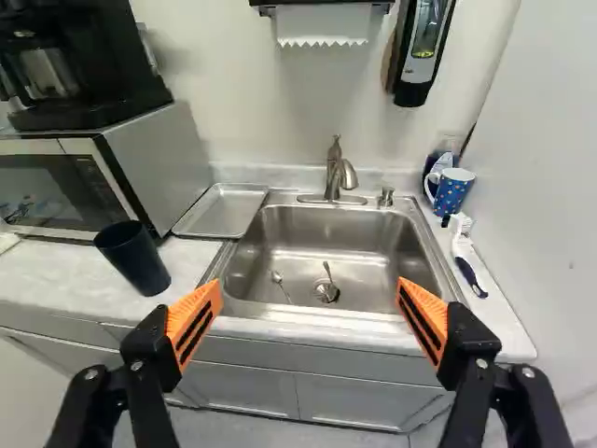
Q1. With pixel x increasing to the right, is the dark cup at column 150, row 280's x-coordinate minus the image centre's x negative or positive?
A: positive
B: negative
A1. B

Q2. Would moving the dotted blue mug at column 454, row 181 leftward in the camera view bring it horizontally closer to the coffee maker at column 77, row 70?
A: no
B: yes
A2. B

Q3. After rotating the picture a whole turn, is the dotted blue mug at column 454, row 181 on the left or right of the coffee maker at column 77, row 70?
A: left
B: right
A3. B

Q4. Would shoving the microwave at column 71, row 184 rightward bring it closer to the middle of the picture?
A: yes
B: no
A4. A

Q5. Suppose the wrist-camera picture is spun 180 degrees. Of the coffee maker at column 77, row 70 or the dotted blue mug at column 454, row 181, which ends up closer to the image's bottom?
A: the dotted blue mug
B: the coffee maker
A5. B

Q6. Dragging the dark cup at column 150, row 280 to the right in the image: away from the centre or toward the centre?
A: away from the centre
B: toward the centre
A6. B

